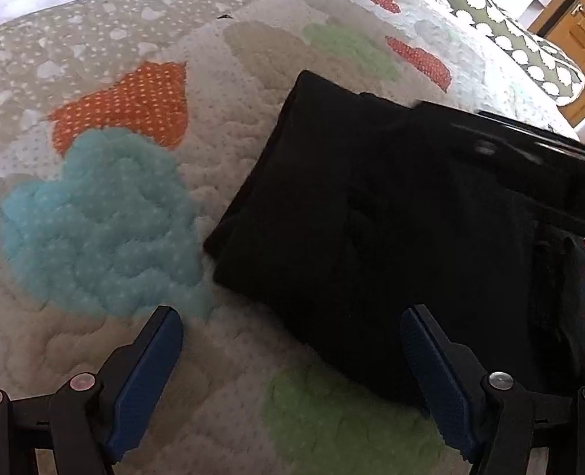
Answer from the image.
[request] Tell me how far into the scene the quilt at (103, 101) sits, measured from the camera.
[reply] 7.2 inches
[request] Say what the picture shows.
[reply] The picture shows a black piece of cloth on a colorful quilted surface, with dark gripper fingers at the bottom edge.
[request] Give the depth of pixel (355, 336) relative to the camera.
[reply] 6.2 inches
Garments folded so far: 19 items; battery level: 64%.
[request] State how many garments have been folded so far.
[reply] So far, 19 items have been folded.
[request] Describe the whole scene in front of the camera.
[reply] A piece of black fabric lies crumpled on a pale quilted cloth with patches of blue, orange-red and green. Dark gripper fingers reach in from the bottom edge, and another dark, blurry object is at the upper right. More patterned fabric shows in the top right corner.
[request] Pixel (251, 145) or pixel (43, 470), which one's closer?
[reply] Pixel (43, 470)
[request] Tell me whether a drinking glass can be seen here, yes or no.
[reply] No, there isn't one.
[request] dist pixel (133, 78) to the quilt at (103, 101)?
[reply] 1.2 inches
